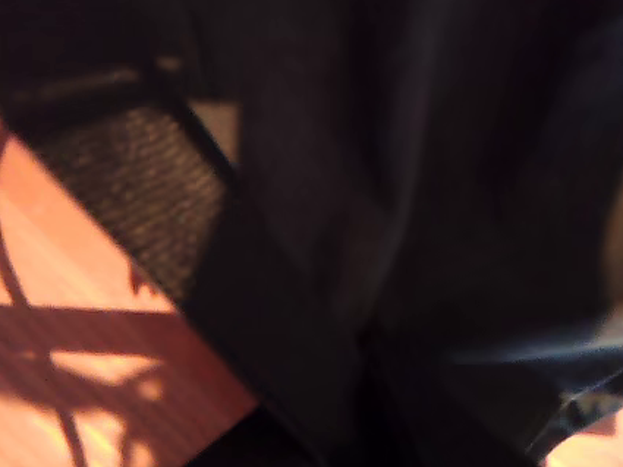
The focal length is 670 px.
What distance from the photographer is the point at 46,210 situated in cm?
15.3

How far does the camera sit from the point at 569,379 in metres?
0.15

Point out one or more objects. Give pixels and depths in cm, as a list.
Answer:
- underwear (455,113): 14.1 cm

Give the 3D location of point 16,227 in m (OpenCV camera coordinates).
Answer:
(-0.067, -0.001, 0.156)

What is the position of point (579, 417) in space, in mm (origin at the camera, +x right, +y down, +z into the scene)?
(61, 42, 151)

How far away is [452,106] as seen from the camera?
0.14 m

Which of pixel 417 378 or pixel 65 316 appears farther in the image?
pixel 65 316

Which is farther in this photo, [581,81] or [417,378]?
[581,81]

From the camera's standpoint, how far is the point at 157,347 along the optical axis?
0.16 meters

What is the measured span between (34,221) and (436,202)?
9.0 cm

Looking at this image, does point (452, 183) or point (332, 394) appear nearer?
point (332, 394)

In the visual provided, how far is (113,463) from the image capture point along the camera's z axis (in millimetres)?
166

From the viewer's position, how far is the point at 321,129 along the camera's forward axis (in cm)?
14.6

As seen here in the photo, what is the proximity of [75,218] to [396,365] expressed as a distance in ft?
0.27

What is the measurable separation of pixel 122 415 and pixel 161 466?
0.02 metres

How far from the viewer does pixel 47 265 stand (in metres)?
0.16

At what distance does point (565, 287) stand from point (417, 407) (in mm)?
66

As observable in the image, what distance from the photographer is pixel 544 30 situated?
0.435 feet
